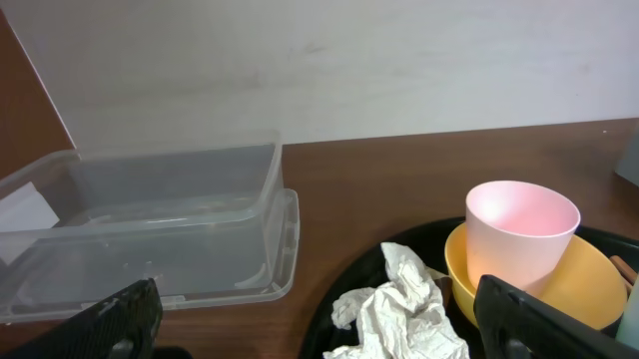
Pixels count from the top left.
Someone directly behind the camera, looking where it looks, wants to face the yellow saucer at (584, 292). Should they turn left or right? Right.
Is the claim 'the yellow saucer at (584, 292) is not on the left side of the photo' correct? Yes.
